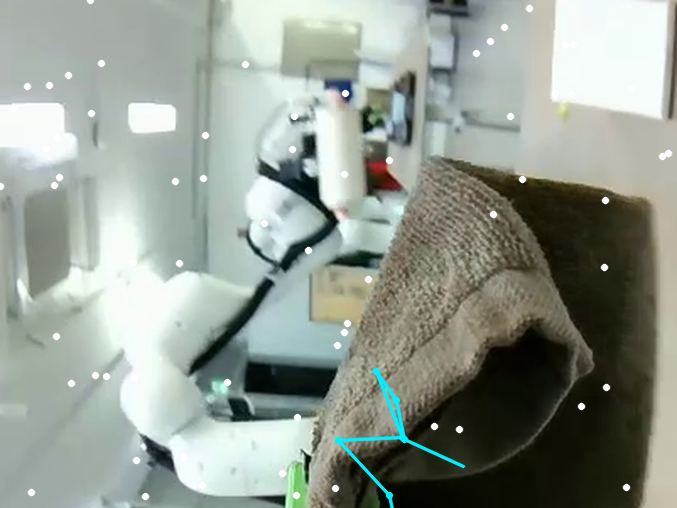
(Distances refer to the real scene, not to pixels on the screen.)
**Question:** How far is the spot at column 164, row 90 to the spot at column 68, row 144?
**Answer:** 1.72 m

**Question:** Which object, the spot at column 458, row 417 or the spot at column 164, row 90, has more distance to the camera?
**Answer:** the spot at column 164, row 90

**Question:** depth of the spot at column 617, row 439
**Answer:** 0.13 m

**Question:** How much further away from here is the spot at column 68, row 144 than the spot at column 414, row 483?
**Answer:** 2.96 m

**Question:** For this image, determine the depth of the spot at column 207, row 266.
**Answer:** 5.91 m

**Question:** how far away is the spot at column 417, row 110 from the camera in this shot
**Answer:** 2.18 m

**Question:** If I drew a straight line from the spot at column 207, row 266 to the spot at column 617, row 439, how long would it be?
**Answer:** 5.94 m

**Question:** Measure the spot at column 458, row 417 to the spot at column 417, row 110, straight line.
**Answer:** 2.15 m

